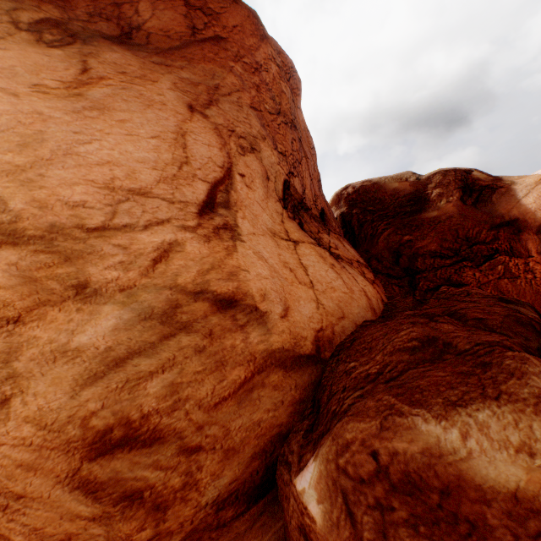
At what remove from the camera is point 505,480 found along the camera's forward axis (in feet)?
9.39

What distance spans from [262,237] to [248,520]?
6061mm

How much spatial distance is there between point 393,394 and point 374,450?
817 millimetres

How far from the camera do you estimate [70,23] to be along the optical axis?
7.84 meters

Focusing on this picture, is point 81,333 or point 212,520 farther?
point 212,520

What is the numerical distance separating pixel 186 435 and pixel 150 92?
814cm

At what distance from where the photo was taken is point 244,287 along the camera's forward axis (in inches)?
226

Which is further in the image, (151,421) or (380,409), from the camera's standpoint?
(151,421)

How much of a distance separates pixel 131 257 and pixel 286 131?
26.4 feet

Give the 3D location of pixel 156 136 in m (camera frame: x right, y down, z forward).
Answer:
(-2.71, -3.19, 6.44)

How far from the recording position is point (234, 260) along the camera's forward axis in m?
5.91

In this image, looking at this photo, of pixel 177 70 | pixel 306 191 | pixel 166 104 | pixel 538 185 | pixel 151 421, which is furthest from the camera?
pixel 538 185

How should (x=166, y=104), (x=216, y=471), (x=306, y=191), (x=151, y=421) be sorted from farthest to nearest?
(x=306, y=191) → (x=166, y=104) → (x=216, y=471) → (x=151, y=421)

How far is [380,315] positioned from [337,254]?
2.36m

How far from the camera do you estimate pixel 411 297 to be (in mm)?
17312

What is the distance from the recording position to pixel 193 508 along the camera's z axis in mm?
4988

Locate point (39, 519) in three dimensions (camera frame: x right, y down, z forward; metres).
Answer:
(-3.85, 4.14, 4.50)

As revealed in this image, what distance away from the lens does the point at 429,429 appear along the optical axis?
3332 mm

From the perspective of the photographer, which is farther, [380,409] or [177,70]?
[177,70]

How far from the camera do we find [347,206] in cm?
2081

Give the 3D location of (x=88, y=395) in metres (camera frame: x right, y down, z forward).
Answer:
(-2.88, 1.97, 4.28)

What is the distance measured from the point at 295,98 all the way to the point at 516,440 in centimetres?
1516

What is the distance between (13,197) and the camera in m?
4.67
